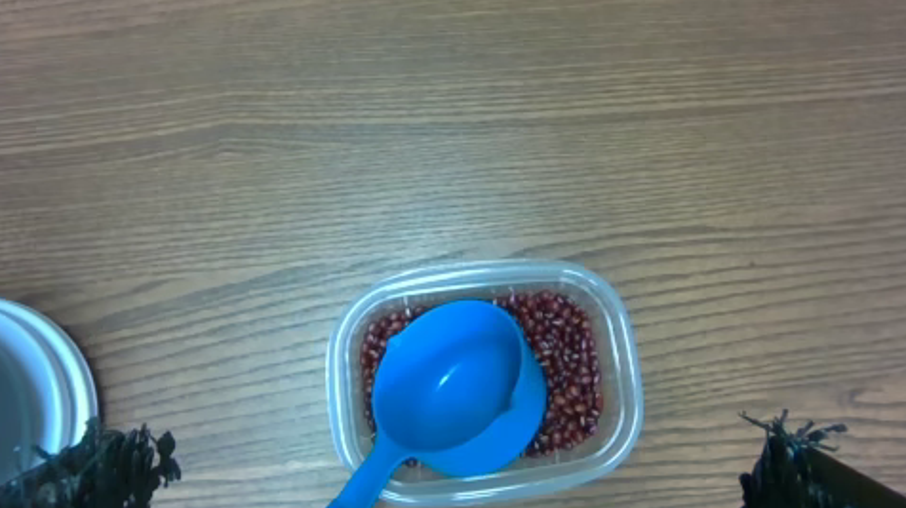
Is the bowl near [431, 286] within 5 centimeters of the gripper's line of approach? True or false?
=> false
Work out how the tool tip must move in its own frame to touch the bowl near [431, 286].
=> left: 1.5 centimeters; down: 8.5 centimeters; forward: 21.7 centimeters
